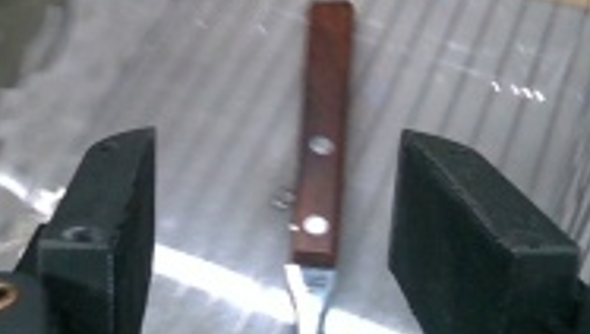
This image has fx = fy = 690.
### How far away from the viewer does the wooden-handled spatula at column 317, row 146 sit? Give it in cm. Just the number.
21.6

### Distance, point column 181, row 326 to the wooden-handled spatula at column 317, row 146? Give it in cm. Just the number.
6.8

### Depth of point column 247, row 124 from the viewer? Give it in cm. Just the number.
23.0

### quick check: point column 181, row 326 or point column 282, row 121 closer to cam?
point column 181, row 326

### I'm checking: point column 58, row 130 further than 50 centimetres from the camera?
no

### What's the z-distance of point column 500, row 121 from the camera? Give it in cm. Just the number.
23.2

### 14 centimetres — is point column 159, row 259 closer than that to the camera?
no

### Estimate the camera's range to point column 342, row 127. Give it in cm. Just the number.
21.9

